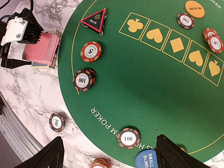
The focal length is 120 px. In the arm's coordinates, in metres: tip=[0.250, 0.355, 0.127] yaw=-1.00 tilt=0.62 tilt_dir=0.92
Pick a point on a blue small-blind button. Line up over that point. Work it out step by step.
Blue small-blind button: pixel (148, 159)
Where the gripper would land: (125, 120)
Gap right in the picture ≈ 0.044 m
Gap up in the picture ≈ -0.076 m
Picture right, in the arm's axes = (cos(yaw), sin(yaw)) = (cos(-1.00), sin(-1.00)) = (0.540, -0.841)
Picture up, in the arm's axes = (-sin(yaw), cos(yaw)) = (0.841, 0.540)
Move = gap right * picture right + gap up * picture up = 0.044 * (0.540, -0.841) + (-0.076) * (0.841, 0.540) = (-0.040, -0.078) m
Goal = tip + move = (0.250, 0.355) + (-0.040, -0.078) = (0.210, 0.277) m
Distance to move = sqrt((-0.040)^2 + (-0.078)^2) = 0.088 m
Already lined up (within 0.02 m)? 0.088 >= 0.02, so no
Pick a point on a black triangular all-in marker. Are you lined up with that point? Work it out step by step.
Black triangular all-in marker: pixel (95, 20)
Where the gripper would land: (125, 120)
Gap right in the picture ≈ -0.053 m
Gap up in the picture ≈ 0.197 m
Picture right, in the arm's axes = (cos(yaw), sin(yaw)) = (cos(-1.00), sin(-1.00)) = (0.540, -0.841)
Picture up, in the arm's axes = (-sin(yaw), cos(yaw)) = (0.841, 0.540)
Move = gap right * picture right + gap up * picture up = -0.053 * (0.540, -0.841) + 0.197 * (0.841, 0.540) = (0.137, 0.151) m
Goal = tip + move = (0.250, 0.355) + (0.137, 0.151) = (0.387, 0.506) m
Distance to move = sqrt(0.137^2 + 0.151^2) = 0.204 m
Lined up (within 0.02 m)? 0.204 >= 0.02, so no
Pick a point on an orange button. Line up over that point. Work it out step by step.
Orange button: pixel (194, 9)
Where the gripper would land: (125, 120)
Gap right in the picture ≈ 0.171 m
Gap up in the picture ≈ 0.223 m
Picture right, in the arm's axes = (cos(yaw), sin(yaw)) = (cos(-1.00), sin(-1.00)) = (0.540, -0.841)
Picture up, in the arm's axes = (-sin(yaw), cos(yaw)) = (0.841, 0.540)
Move = gap right * picture right + gap up * picture up = 0.171 * (0.540, -0.841) + 0.223 * (0.841, 0.540) = (0.280, -0.023) m
Goal = tip + move = (0.250, 0.355) + (0.280, -0.023) = (0.530, 0.332) m
Distance to move = sqrt(0.280^2 + (-0.023)^2) = 0.281 m
Already lined up (within 0.02 m)? 0.281 >= 0.02, so no
